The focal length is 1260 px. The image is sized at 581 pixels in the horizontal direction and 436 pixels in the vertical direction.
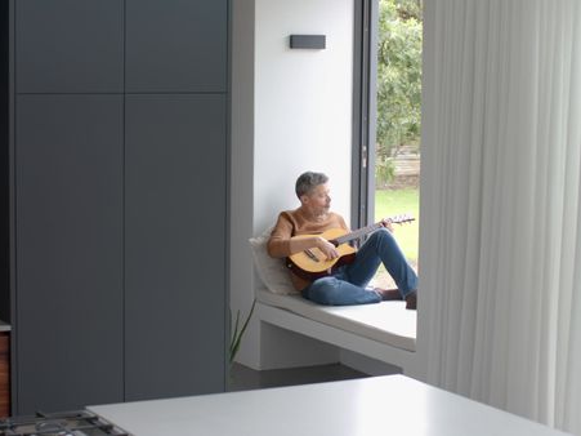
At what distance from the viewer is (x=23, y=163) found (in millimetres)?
4200

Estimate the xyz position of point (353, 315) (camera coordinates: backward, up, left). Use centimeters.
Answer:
(-610, -47, -31)

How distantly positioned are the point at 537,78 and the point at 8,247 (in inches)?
77.0

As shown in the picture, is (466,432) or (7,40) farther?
(7,40)

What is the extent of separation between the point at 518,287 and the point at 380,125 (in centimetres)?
265

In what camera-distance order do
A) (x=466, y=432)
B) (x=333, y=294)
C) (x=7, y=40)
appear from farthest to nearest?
1. (x=333, y=294)
2. (x=7, y=40)
3. (x=466, y=432)

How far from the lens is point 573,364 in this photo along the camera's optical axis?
14.6 feet

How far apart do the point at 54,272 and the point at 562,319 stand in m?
1.79

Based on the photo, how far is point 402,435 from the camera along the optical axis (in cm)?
238

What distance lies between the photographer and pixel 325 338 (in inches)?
245

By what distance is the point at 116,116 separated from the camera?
14.3 ft

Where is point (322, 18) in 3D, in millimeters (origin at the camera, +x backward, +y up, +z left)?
(-6748, 1065, -172)

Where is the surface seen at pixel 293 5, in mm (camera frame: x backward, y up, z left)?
(-6682, 1123, -14)

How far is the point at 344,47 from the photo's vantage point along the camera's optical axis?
22.4ft

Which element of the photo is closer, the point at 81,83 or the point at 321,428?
the point at 321,428

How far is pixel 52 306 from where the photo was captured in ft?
14.1

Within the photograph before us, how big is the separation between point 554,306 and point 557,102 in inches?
28.7

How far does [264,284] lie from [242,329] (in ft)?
1.58

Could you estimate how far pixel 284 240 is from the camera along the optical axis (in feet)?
21.0

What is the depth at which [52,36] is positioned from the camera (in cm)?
421

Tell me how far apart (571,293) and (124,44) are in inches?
70.6

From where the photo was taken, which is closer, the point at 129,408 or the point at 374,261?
the point at 129,408

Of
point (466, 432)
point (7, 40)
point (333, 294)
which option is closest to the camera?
point (466, 432)
